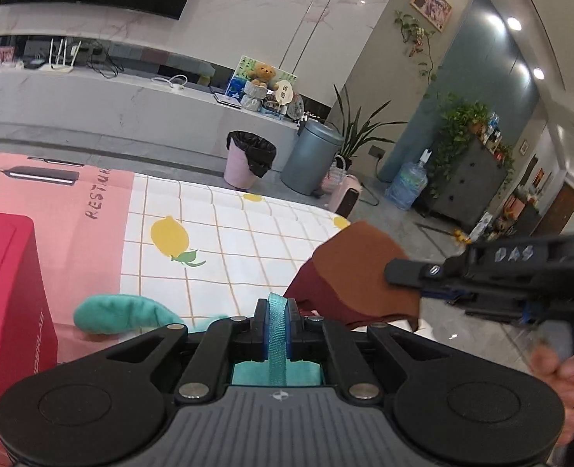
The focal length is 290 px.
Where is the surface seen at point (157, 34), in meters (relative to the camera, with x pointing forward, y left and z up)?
(1.199, 0.702, 1.096)

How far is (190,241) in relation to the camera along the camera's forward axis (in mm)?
326

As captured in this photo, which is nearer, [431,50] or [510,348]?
[510,348]

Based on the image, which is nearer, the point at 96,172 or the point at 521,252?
the point at 521,252

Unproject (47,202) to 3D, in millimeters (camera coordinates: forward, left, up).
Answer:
(251, 277, 37)

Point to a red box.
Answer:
(2, 308)

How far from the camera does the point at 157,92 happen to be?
4.003ft

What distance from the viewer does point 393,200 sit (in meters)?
2.44

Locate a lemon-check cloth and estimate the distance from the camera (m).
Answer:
(240, 250), 0.358 m

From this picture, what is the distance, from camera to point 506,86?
2.18m

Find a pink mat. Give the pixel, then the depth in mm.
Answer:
[65, 226], 245 mm

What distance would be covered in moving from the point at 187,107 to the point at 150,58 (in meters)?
0.43

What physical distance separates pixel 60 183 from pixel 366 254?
36.2cm

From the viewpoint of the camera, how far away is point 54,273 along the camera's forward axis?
0.20 metres

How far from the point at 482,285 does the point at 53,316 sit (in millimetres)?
306

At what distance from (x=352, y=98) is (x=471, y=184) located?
161.7 cm

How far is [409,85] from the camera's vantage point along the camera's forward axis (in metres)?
1.93

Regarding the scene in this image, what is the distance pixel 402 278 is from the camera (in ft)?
0.60

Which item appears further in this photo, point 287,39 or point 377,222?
point 377,222

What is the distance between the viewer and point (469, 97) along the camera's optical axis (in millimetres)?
2137

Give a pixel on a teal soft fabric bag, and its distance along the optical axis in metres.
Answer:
(123,314), 0.187 metres
